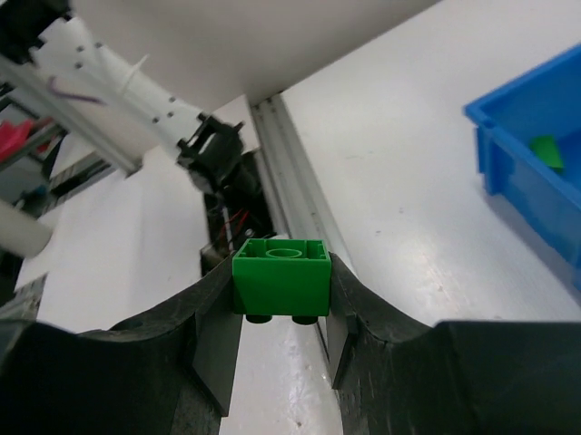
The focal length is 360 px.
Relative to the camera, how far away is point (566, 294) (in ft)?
1.07

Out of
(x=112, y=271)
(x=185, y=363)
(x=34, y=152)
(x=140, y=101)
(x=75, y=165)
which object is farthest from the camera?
(x=34, y=152)

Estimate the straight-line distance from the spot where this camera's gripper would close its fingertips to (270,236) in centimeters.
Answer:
36.3

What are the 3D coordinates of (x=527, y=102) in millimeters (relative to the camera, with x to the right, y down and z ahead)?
(232, -113, 356)

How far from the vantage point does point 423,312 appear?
371 mm

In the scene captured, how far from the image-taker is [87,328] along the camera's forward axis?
575 millimetres

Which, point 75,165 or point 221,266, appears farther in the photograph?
point 75,165

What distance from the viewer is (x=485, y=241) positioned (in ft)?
1.26

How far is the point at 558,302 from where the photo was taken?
0.32 meters

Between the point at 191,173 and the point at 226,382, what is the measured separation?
40.7 cm

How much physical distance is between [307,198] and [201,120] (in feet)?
0.60

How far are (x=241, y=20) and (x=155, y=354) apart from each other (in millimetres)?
725

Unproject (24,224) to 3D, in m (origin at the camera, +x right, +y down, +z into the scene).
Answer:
(-0.580, 0.020, 0.746)

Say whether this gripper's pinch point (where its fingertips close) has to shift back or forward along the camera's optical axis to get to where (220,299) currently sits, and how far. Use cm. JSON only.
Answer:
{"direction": "back", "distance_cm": 4.9}

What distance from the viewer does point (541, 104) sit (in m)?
0.36

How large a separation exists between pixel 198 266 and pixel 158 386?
511 millimetres

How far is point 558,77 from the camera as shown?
343 mm

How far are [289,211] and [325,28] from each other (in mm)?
414

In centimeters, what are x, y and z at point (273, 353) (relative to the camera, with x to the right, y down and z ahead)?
(-2.9, 16.2, 41.4)

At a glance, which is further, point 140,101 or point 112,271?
point 112,271

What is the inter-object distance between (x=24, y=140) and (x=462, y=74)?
1.31 meters

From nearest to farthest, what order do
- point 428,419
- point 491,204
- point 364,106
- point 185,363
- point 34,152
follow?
point 428,419 < point 185,363 < point 491,204 < point 364,106 < point 34,152

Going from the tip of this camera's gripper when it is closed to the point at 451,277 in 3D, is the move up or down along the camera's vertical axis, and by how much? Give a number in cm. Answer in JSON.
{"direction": "down", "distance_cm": 4.8}

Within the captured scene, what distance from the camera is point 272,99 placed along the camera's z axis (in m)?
0.74

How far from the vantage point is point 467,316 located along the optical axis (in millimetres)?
349

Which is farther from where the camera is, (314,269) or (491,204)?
(491,204)

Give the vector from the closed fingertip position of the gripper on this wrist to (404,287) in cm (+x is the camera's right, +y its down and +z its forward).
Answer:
(12.3, 6.2, 24.5)
